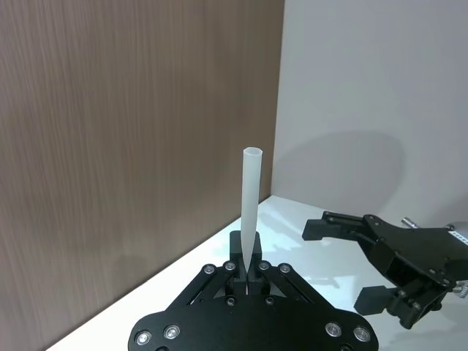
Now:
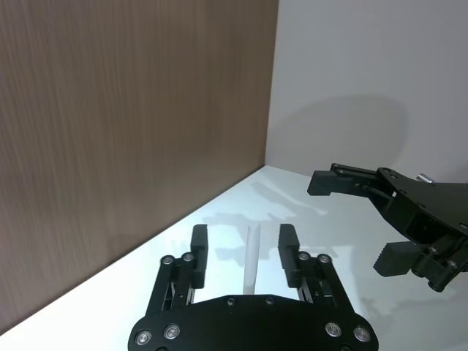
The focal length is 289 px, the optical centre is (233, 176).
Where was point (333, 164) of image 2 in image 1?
[324, 212]
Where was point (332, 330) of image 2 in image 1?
on the gripper
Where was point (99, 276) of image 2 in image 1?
[115, 303]
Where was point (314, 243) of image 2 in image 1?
[315, 273]
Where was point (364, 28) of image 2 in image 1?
[362, 73]
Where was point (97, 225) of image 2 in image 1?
[116, 255]
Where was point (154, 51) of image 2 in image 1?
[171, 100]
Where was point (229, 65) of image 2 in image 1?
[237, 107]
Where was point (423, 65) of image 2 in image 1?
[417, 106]
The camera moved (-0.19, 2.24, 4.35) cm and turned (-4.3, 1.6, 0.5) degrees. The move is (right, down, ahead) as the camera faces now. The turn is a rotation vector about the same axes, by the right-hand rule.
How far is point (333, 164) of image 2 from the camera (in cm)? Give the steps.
Match in image 1: (324, 212)
Lens distortion: small
Without the rotation = (324, 212) rotated by (4.3, -1.6, -0.5) degrees = (315, 189)
Parallax in y = 189 − 164 = 25 px
Pixels from centre = 189 − 176 = 13 px
Depth = (focal length × move down − pixels from centre × move ahead) ÷ parallax = (289 × 2.24 − 13 × 4.35) ÷ 25 = (647.36 − 56.55) ÷ 25 = 590.81 ÷ 25 = 23.6 cm
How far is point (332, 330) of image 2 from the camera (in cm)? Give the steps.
Match in image 1: it moves with the camera, so can't triangulate
Depth ≈ 12.0 cm
